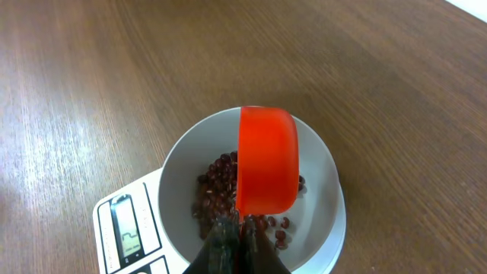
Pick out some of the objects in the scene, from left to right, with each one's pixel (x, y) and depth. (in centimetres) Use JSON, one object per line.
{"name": "white digital kitchen scale", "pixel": [131, 237], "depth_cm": 22.3}
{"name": "red bean", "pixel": [280, 234], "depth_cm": 18.4}
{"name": "red bean", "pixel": [280, 244], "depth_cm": 18.0}
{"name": "white bowl", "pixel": [313, 215], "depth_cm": 18.1}

